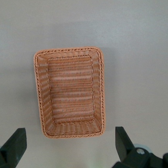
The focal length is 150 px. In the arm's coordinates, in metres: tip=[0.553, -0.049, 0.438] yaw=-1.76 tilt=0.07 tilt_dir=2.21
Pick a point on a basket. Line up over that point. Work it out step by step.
Basket: pixel (70, 92)
Spot straight below the gripper: (82, 71)
Error right in the picture: about -0.049 m
Error up in the picture: about -0.082 m
Picture right, in the arm's axes = (cos(yaw), sin(yaw)) = (cos(-1.76), sin(-1.76)) = (-0.188, -0.982)
Picture up, in the arm's axes = (-sin(yaw), cos(yaw)) = (0.982, -0.188)
Move = error right * picture right + error up * picture up = -0.049 * (-0.188, -0.982) + (-0.082) * (0.982, -0.188) = (-0.071, 0.064) m
Target = tip + move = (0.553, -0.049) + (-0.071, 0.064) = (0.482, 0.015) m
Distance to move = sqrt((-0.071)^2 + 0.064^2) = 0.096 m
Lined up to begin with (within 0.02 m)? 0.096 >= 0.02, so no
